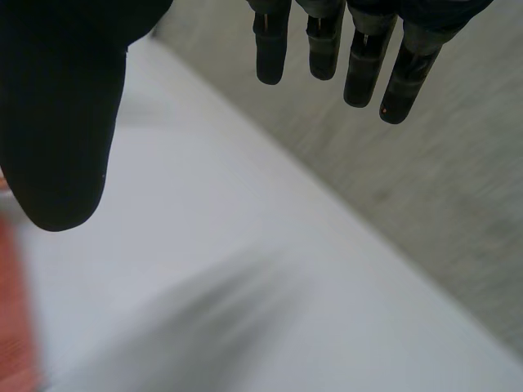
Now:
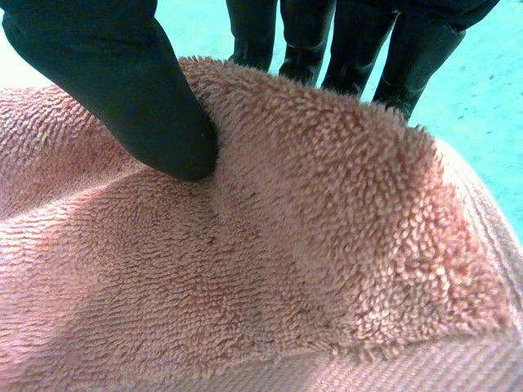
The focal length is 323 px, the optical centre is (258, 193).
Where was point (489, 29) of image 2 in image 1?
out of view
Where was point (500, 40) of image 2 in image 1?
out of view
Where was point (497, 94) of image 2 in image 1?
out of view
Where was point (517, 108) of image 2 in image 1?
out of view
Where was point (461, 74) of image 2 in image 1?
out of view
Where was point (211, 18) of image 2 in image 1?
out of view
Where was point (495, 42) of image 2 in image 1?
out of view
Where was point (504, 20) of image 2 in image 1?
out of view
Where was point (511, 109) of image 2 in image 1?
out of view
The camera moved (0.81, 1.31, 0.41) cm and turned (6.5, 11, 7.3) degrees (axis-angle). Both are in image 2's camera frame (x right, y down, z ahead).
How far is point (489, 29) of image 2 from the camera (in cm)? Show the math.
Same point in image 1: out of view, so can't triangulate
Estimated depth ≈ 53.3 cm
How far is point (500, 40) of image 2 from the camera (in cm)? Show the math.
Same point in image 1: out of view, so can't triangulate
Estimated depth ≈ 53.0 cm
